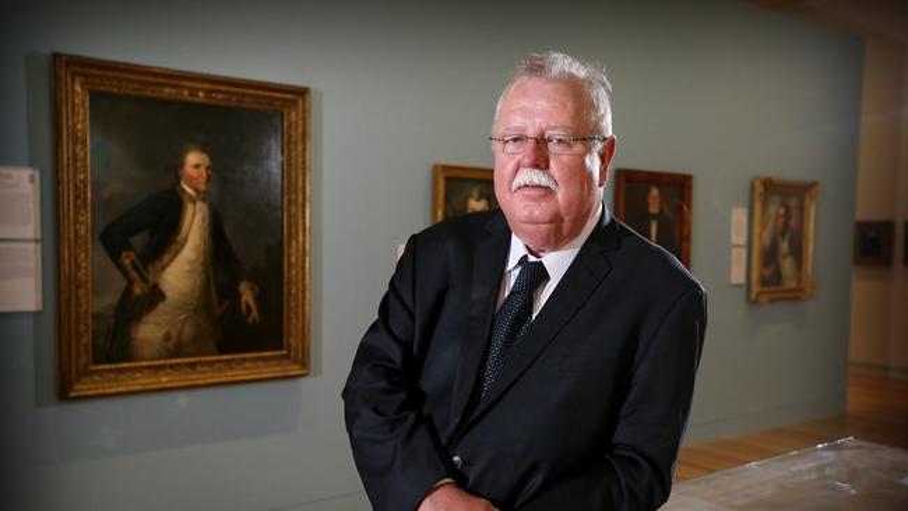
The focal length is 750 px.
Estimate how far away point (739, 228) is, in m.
7.28
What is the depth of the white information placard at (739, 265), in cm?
727.3
